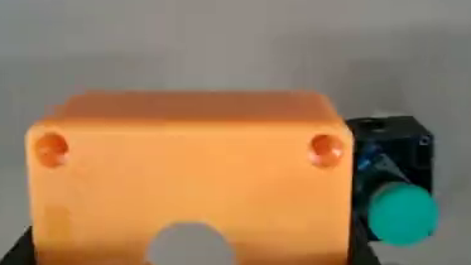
Would lifting the orange box at 126,164 straight up in the picture leave it on the left side of the image?
Yes
Which side should I shove the orange box at 126,164 from, right or left, so it slides out of the frame across the closer side edge?
Right
